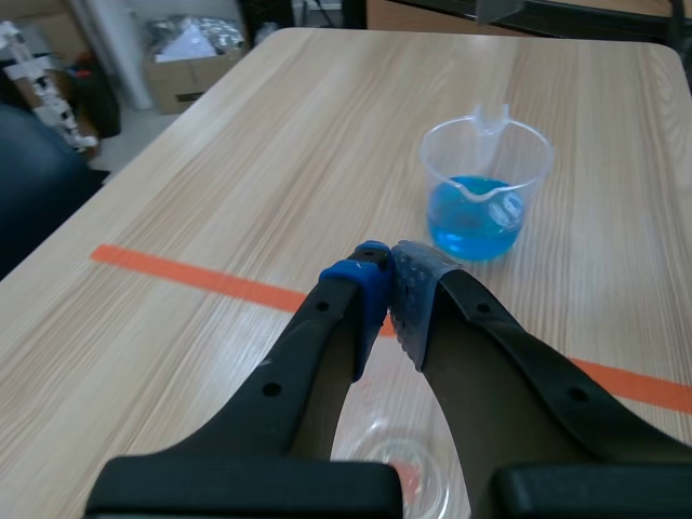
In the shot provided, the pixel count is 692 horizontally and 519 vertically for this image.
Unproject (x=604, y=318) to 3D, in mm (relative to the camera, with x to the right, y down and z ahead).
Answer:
(186, 37, 308)

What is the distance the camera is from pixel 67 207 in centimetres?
55.6

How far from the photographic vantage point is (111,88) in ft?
6.461

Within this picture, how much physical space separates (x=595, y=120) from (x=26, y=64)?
1.738m

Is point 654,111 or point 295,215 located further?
point 654,111

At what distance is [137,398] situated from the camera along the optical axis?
29.6 centimetres

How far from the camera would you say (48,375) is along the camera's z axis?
31.3 cm

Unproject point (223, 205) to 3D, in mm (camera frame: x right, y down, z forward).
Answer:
(-127, -62, 428)

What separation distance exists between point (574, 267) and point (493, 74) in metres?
0.351

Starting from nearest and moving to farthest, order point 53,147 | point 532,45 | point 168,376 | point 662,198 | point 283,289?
1. point 168,376
2. point 283,289
3. point 662,198
4. point 53,147
5. point 532,45

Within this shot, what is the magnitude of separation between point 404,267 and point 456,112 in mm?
462

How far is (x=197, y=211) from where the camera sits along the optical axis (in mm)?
425

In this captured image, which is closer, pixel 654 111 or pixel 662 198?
pixel 662 198

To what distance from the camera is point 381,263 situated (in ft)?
0.329

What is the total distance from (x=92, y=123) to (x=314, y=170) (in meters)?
1.788

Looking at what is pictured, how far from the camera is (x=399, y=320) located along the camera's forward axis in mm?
110

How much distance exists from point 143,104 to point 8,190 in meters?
1.644

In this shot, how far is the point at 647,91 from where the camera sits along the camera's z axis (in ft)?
1.674

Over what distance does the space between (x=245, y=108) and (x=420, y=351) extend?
0.538 meters

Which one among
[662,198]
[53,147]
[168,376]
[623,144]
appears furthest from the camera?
[53,147]

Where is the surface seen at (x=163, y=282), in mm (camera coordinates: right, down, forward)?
(-160, 13, 366)

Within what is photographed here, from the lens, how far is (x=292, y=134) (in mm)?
508

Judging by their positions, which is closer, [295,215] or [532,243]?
[532,243]
